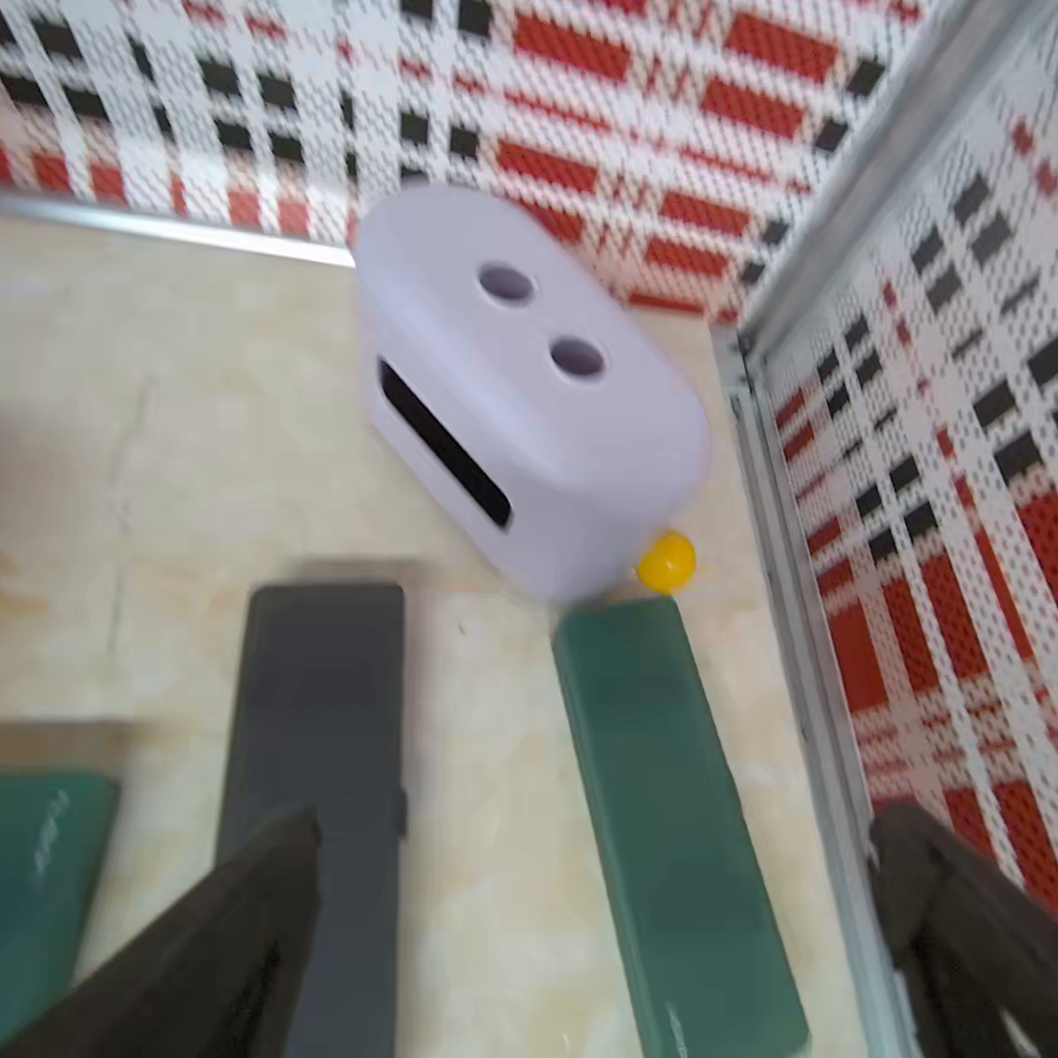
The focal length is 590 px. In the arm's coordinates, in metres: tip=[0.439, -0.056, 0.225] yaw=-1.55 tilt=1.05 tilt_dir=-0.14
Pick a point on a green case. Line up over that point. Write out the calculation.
Green case: at (717, 1001)
Going straight down, the gripper lands at: (466, 900)
Gap right in the image ≈ 0.109 m
Gap up in the image ≈ -0.033 m
Image right, in the arm's axes = (cos(yaw), sin(yaw)) = (cos(-1.55), sin(-1.55)) = (0.021, -1.000)
Image up, in the arm's axes = (-sin(yaw), cos(yaw)) = (1.000, 0.021)
Move = gap right × image right + gap up × image up = 0.109 × (0.021, -1.000) + (-0.033) × (1.000, 0.021) = (-0.031, -0.110) m
New position = tip + move = (0.439, -0.056) + (-0.031, -0.110) = (0.408, -0.166) m
Distance to move = √((-0.031)² + (-0.110)²) = 0.114 m
Lined up already (within 0.02 m)? 0.114 ≥ 0.02, so no
